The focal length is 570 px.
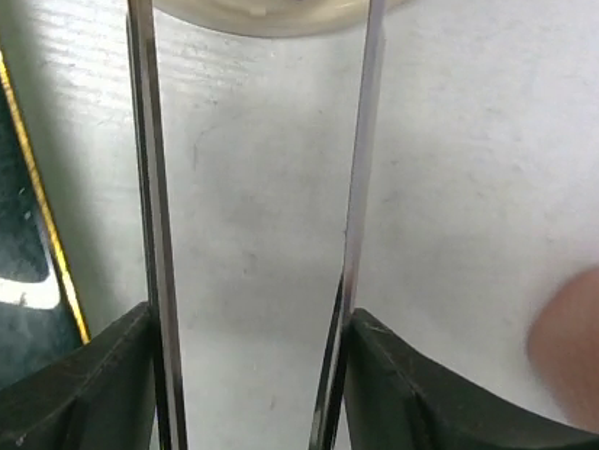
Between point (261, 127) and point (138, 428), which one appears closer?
point (138, 428)

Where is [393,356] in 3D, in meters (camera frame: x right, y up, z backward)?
(0.017, -0.024, -0.106)

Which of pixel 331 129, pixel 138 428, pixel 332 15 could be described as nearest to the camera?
pixel 138 428

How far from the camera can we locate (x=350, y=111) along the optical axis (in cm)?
19.3

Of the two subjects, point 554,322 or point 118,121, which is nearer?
point 118,121

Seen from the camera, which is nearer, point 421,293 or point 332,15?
point 332,15

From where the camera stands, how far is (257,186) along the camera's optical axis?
19.2cm

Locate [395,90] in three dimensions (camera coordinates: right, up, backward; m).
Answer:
(0.032, 0.044, -0.194)

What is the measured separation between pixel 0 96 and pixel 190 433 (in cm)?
13.1

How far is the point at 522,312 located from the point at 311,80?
116mm

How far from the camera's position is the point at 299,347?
0.669 feet

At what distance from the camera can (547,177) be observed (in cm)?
20.9

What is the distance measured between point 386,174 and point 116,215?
92 mm

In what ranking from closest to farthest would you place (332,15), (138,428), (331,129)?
(138,428) → (332,15) → (331,129)

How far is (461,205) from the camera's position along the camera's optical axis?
20.5 cm

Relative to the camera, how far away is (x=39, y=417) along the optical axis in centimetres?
7.2

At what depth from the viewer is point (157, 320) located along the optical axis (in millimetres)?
133

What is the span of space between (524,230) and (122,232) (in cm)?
14.2

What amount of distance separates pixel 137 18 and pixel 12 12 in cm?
3.8

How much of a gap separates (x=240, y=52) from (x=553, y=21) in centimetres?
10.6

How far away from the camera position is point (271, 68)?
186mm

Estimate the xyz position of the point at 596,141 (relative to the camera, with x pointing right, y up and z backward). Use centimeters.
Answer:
(10.5, 2.9, -20.9)

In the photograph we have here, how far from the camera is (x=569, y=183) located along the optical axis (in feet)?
0.690
